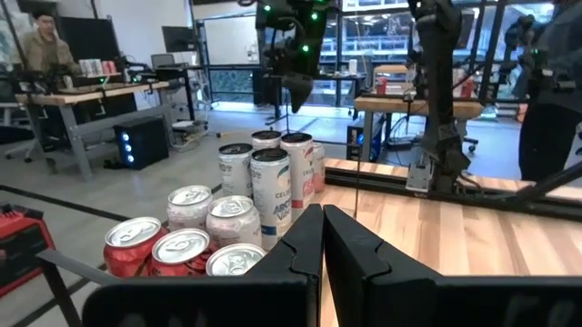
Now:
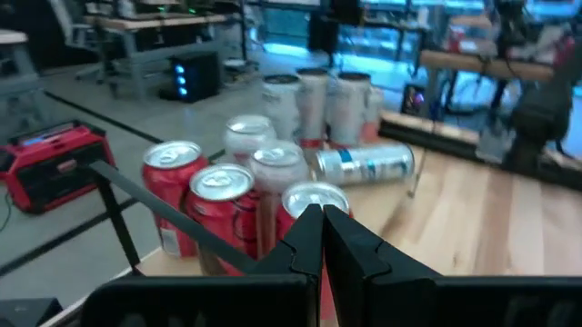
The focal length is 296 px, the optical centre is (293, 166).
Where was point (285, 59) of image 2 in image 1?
[234, 115]
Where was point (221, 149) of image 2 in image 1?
hidden
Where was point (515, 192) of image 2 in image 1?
[442, 217]
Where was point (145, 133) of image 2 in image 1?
[89, 208]
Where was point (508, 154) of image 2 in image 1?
[432, 185]
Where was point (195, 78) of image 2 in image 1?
[141, 144]
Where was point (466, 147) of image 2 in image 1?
[397, 183]
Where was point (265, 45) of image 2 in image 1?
[212, 104]
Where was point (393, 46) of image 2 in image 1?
[333, 93]
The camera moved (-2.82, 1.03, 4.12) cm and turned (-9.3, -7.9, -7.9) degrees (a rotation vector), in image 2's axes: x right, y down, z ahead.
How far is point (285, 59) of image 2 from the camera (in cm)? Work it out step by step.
Match in image 1: (234, 115)
Lens distortion: small
With the camera's turn undone = (234, 115) rotated by (9.3, 7.9, 7.9) degrees = (285, 60)
Disparity in y = 60 - 59 = 1 px, too small to triangulate
Depth: about 510.3 cm
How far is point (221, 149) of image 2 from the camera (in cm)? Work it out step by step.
Match in image 1: hidden, so can't triangulate
Depth: about 239.8 cm
